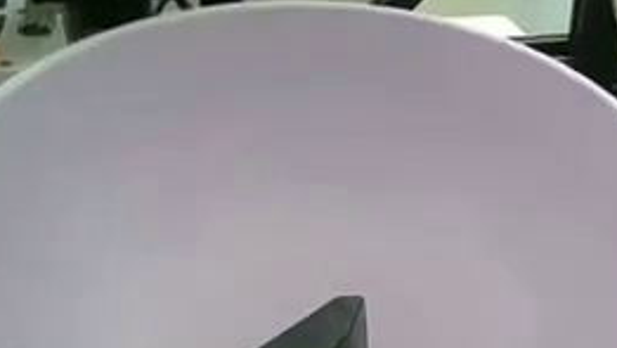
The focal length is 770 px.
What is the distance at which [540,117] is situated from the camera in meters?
0.194

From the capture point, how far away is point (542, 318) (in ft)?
0.616

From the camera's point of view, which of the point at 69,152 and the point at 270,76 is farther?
the point at 270,76

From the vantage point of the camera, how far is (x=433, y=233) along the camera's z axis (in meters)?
0.214

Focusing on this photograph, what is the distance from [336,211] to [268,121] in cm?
3.1

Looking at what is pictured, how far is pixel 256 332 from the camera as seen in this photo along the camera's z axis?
205 millimetres

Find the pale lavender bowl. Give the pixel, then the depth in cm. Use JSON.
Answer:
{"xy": [299, 218], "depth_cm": 21.7}

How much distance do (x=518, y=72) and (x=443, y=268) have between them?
0.189ft

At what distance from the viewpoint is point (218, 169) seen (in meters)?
0.215

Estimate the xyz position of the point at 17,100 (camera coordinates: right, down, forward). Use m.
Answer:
(-0.060, -0.015, 0.179)

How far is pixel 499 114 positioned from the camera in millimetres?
202

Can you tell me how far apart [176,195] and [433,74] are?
0.075m

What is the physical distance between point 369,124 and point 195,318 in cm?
6.9

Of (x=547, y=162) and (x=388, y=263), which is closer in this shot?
(x=547, y=162)

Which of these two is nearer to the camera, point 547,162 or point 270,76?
point 547,162

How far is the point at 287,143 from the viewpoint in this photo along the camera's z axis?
0.217 meters

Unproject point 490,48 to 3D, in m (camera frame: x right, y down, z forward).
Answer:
(0.048, -0.033, 0.199)

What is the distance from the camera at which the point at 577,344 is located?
176mm
